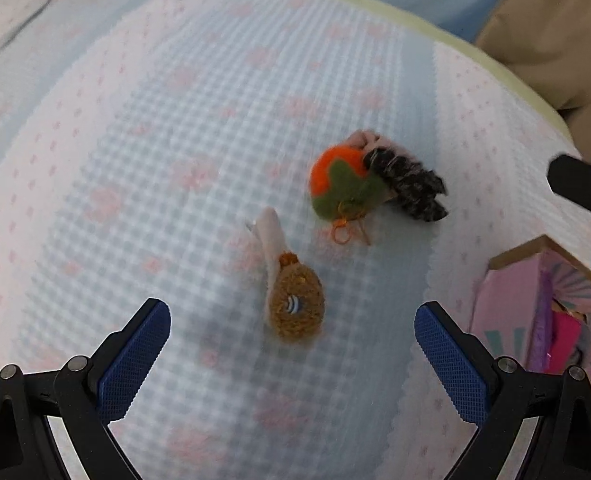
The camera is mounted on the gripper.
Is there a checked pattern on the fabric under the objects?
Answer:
Yes, there is.
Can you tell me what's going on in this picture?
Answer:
A gripper with dark blue pads is held over a pale quilted cover with a fuzzy brown item, an orange and green soft item and an open box on it.
Estimate the camera's range to the white handle seen at (x=272, y=234).
Answer:
269 millimeters
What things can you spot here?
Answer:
A fuzzy brown item with a pale handle, an orange and green soft item, dark scrunched fabric, an open pink box, a patterned cover and black gripper fingers.
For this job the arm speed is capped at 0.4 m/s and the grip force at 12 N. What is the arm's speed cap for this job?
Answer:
0.4 m/s
Please tell me the depth of the dark scrunched cloth seen at (x=410, y=183) as seen from the camera.
Answer:
279 millimeters
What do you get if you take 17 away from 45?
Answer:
28
